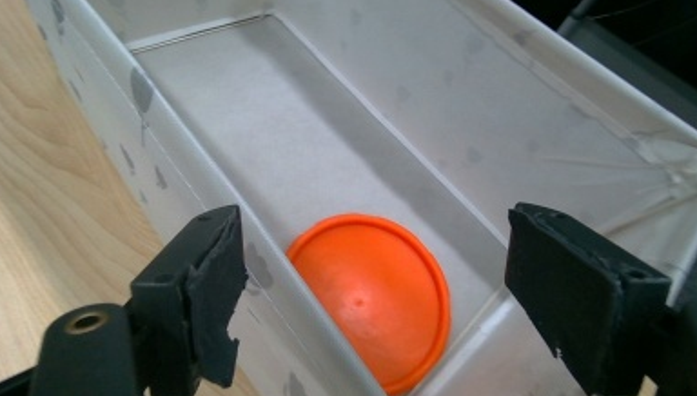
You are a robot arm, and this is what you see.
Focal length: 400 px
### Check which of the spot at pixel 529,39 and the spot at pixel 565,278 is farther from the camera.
Probably the spot at pixel 529,39.

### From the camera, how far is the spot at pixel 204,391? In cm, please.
Around 27.8 cm.

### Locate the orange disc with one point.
373,300

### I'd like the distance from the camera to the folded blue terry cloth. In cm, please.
This photo doesn't show any folded blue terry cloth.

